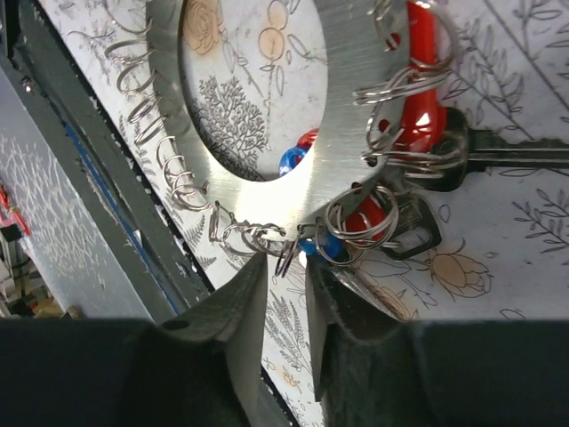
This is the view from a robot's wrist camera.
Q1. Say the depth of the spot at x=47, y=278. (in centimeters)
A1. That's 62 cm.

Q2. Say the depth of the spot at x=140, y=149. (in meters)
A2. The spot at x=140, y=149 sits about 0.22 m away.

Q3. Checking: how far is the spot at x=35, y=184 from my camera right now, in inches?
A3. The spot at x=35, y=184 sits about 17 in away.

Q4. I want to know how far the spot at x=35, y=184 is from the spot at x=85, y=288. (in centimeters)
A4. Close to 14 cm.

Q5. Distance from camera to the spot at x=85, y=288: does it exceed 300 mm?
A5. Yep.

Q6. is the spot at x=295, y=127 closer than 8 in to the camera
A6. Yep.

